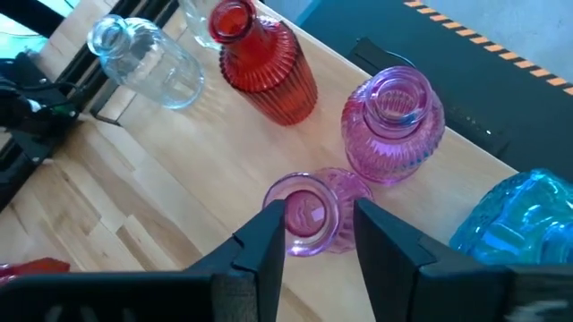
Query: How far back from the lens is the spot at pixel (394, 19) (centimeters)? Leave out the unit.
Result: 107.6
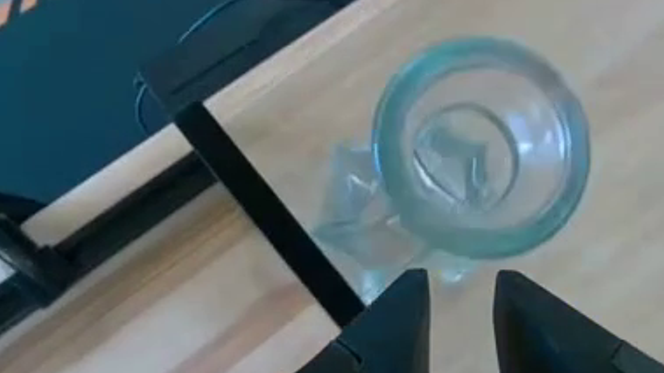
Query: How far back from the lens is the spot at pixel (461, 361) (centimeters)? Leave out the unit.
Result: 20.5
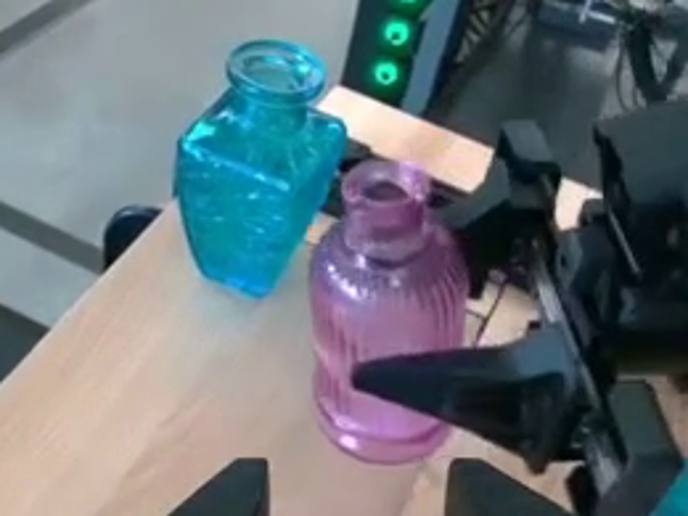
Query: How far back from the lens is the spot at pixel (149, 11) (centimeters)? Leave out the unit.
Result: 271.7
